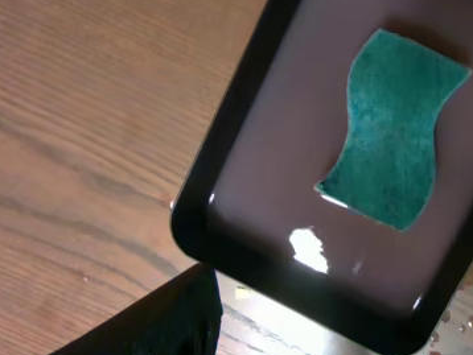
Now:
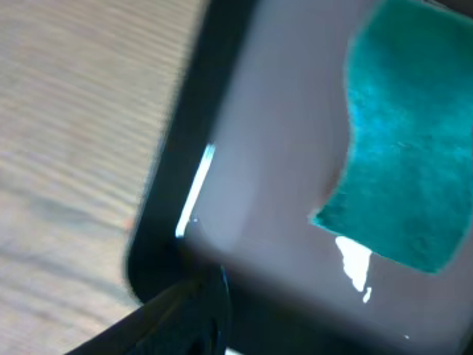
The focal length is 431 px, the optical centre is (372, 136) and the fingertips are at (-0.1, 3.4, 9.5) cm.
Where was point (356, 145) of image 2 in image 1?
[351, 135]
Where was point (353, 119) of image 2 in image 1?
[350, 116]
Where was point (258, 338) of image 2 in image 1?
[267, 282]
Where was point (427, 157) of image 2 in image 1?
[401, 144]
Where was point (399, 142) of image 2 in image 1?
[382, 132]
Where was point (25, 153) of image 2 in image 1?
[87, 136]
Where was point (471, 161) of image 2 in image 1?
[431, 149]
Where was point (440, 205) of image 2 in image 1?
[409, 179]
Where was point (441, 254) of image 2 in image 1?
[409, 216]
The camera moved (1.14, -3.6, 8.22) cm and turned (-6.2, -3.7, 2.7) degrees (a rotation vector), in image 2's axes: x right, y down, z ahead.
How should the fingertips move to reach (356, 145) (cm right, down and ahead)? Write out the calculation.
Same point in image 1: (351, 135)
Lens distortion: small
Corrected for the turn = (351, 135) rotated by (6.2, 3.7, -2.7) degrees = (378, 89)
Disparity in y = 89 − 145 = -56 px
Pixels from centre = 89 − 136 = -47 px
Depth = (focal length × move down − pixels from centre × move ahead) / disparity = (431 × (-3.6) − (-47) × 8.22) / (-56) = (-1551.6 − (-386.34)) / (-56) = -1165.26 / (-56) = 20.8 cm
Right of the camera = (x − centre x) × depth / focal length = (356 − 372) × 20.8 / 431 = -0.8 cm
Down from the camera = (y − centre y) × depth / focal length = (145 − 136) × 20.8 / 431 = 0.4 cm
Offset = (right, down, depth) − fingertips = (-0.8, 0.4, 20.8) − (-0.1, 3.4, 9.5) = (-0.7, -3.0, 11.3) cm
Between the fingers? no
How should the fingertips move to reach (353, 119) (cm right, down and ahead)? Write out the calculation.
Same point in image 1: (350, 116)
Lens distortion: small
Corrected for the turn = (350, 116) rotated by (6.2, 3.7, -2.7) degrees = (376, 69)
Disparity in y = 69 − 119 = -50 px
Pixels from centre = 69 − 136 = -67 px
Depth = (focal length × move down − pixels from centre × move ahead) / disparity = (431 × (-3.6) − (-67) × 8.22) / (-50) = (-1551.6 − (-550.74)) / (-50) = -1000.86 / (-50) = 20.0 cm
Right of the camera = (x − centre x) × depth / focal length = (353 − 372) × 20.0 / 431 = -0.9 cm
Down from the camera = (y − centre y) × depth / focal length = (119 − 136) × 20.0 / 431 = -0.8 cm
Offset = (right, down, depth) − fingertips = (-0.9, -0.8, 20.0) − (-0.1, 3.4, 9.5) = (-0.8, -4.2, 10.5) cm
Between the fingers? no
